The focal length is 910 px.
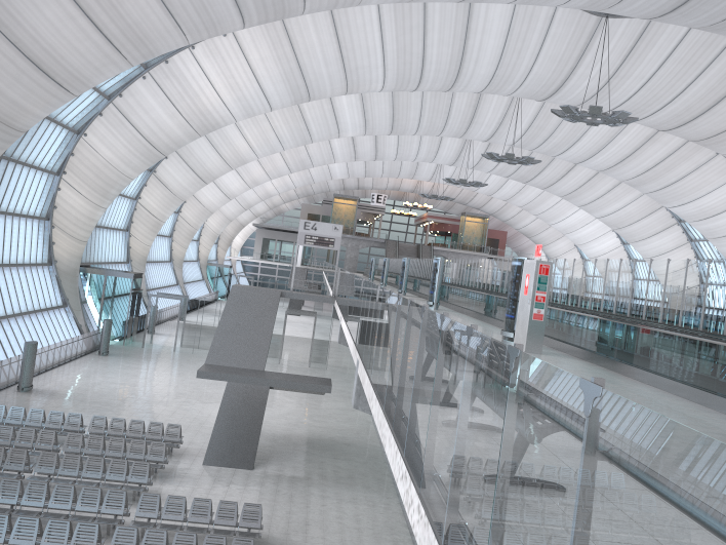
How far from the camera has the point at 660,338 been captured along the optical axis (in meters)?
14.1

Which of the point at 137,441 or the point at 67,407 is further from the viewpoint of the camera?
the point at 67,407

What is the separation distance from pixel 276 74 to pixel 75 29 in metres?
18.4

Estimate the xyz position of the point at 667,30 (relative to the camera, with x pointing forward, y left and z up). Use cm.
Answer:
(4208, -1441, 1148)

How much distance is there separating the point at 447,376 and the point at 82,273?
49728 millimetres

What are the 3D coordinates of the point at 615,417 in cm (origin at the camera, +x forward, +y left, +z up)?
(218, -61, -35)

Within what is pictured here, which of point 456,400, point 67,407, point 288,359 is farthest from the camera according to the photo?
point 288,359

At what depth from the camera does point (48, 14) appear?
1050 inches

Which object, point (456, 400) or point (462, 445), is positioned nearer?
point (462, 445)

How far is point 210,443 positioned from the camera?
90.2 ft

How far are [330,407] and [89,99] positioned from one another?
1753cm

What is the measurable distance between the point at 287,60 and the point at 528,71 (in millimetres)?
12419

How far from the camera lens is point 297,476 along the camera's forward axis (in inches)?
1037

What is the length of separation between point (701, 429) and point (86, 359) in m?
38.9

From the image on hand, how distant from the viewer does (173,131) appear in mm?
46867

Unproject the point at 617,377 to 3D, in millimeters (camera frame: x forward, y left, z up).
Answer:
(14714, -4175, -1716)

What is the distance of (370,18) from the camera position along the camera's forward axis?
1673 inches

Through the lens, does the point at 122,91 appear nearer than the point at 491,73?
Yes

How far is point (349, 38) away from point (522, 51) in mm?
8686

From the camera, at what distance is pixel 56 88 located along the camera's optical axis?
2969 centimetres

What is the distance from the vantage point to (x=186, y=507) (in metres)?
19.9

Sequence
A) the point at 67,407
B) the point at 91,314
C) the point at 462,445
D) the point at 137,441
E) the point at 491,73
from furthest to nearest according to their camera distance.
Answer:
1. the point at 91,314
2. the point at 491,73
3. the point at 67,407
4. the point at 137,441
5. the point at 462,445

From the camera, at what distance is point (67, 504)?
20.0 meters
